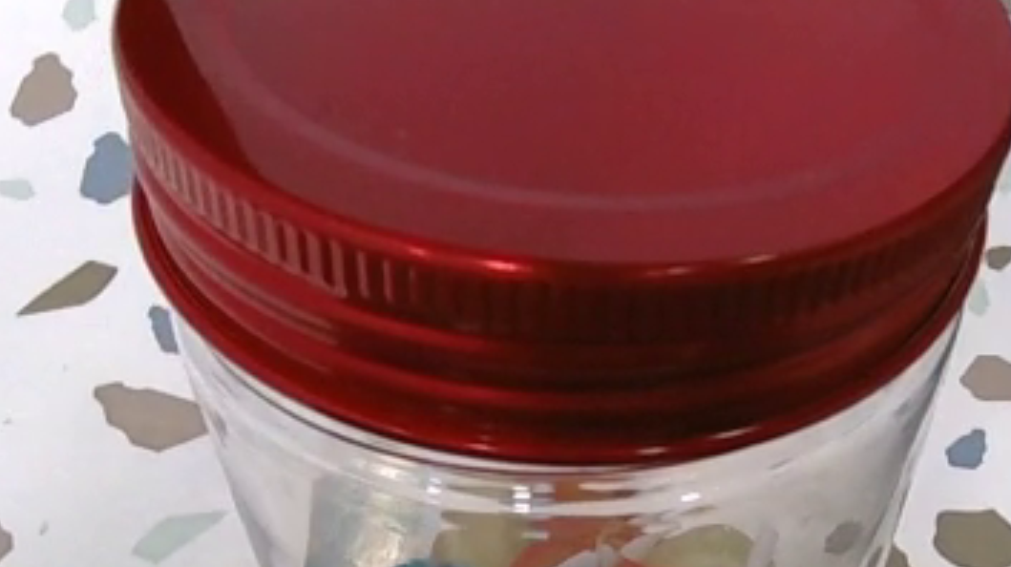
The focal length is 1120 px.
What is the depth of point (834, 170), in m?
0.065
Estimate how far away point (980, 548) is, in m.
0.214
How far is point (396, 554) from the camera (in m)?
0.076
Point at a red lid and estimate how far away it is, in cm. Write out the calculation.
Pixel: (562, 141)
Edges: (136, 141), (1009, 141)
Span in pixels = 1009 - 136 = 873 px
Actual span ≈ 5.2 cm
Distance = focal length × actual span / span in pixels = 1120 × 5.2 / 873 = 6.7 cm
